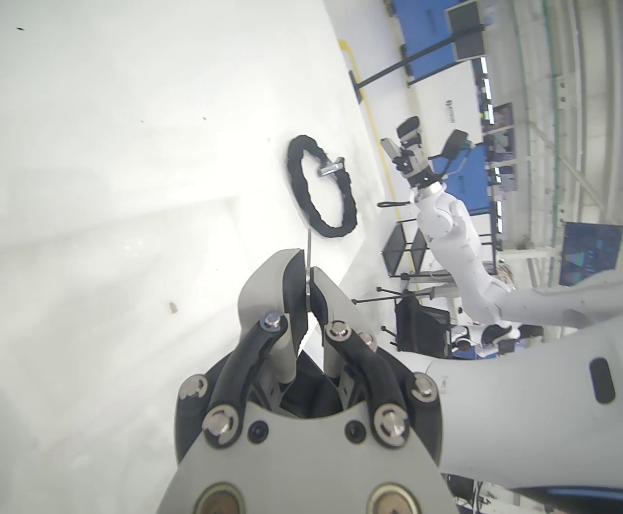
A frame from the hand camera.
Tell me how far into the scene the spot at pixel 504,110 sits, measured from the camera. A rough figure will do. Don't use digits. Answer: four hundred twenty-four centimetres
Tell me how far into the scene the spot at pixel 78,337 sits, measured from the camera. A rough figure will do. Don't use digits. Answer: seventeen centimetres
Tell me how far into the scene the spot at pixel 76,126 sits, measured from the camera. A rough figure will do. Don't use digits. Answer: eighteen centimetres
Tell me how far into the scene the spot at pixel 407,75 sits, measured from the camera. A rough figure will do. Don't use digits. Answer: three hundred seventy-nine centimetres
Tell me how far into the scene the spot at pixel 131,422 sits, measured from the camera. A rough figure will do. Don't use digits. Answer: twenty centimetres
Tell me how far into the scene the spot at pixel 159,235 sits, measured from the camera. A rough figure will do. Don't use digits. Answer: twenty-three centimetres
